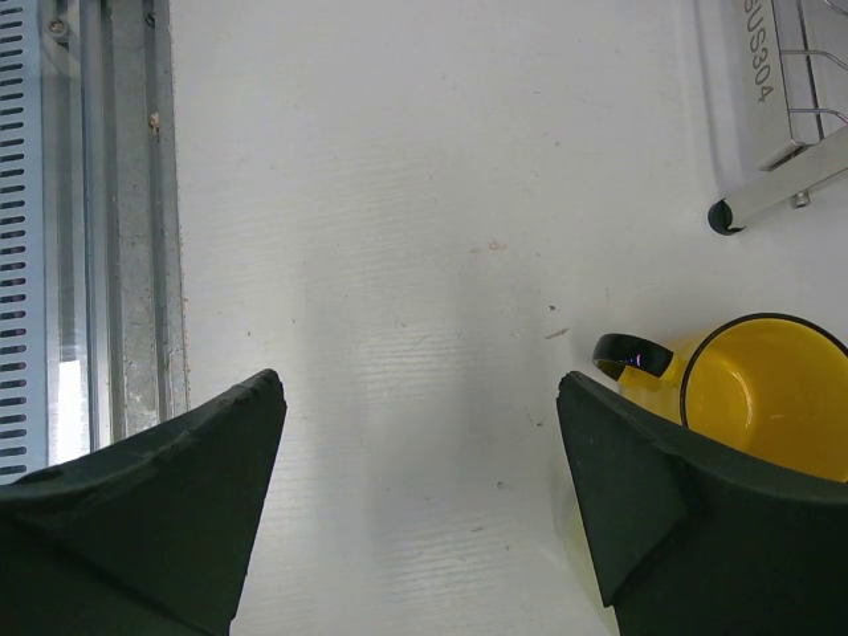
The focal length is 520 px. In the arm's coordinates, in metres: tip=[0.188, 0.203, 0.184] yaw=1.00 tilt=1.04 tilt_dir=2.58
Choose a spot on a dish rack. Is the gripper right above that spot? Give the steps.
Dish rack: at (793, 40)
Spot straight below the gripper: (426, 393)
Gap right in the image: about 0.204 m
Gap up in the image: about 0.196 m
Image right, in the arm's axes = (cos(yaw), sin(yaw)) = (cos(1.00), sin(1.00)) = (0.540, 0.841)
Image up, in the arm's axes = (-sin(yaw), cos(yaw)) = (-0.841, 0.540)
Move = gap right * image right + gap up * image up = 0.204 * (0.540, 0.841) + 0.196 * (-0.841, 0.540) = (-0.055, 0.277) m
New position = tip + move = (0.188, 0.203) + (-0.055, 0.277) = (0.133, 0.480) m
Length of the move = sqrt((-0.055)^2 + 0.277^2) = 0.282 m
Lined up (within 0.02 m)? 0.282 >= 0.02, so no
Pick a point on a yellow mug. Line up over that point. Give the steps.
Yellow mug: at (758, 383)
Spot straight below the gripper: (426, 393)
Gap right in the image: about 0.193 m
Gap up in the image: about 0.006 m
Image right, in the arm's axes = (cos(yaw), sin(yaw)) = (cos(1.00), sin(1.00)) = (0.540, 0.841)
Image up, in the arm's axes = (-sin(yaw), cos(yaw)) = (-0.841, 0.540)
Move = gap right * image right + gap up * image up = 0.193 * (0.540, 0.841) + 0.006 * (-0.841, 0.540) = (0.099, 0.166) m
New position = tip + move = (0.188, 0.203) + (0.099, 0.166) = (0.287, 0.369) m
Length of the move = sqrt(0.099^2 + 0.166^2) = 0.193 m
Lined up to begin with (within 0.02 m)? 0.193 >= 0.02, so no
